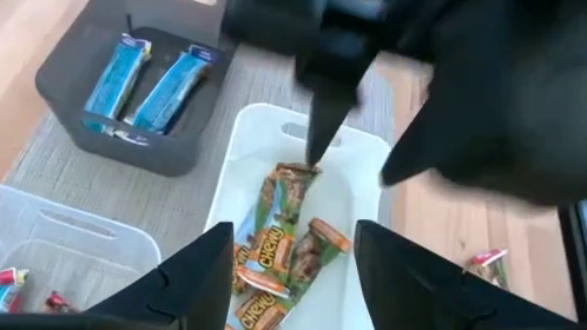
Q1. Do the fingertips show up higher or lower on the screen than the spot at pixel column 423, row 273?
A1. Higher

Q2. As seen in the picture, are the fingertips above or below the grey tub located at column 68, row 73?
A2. Below

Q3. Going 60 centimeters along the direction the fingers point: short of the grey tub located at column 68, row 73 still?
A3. Nope

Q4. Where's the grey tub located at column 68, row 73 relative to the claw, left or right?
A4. Left

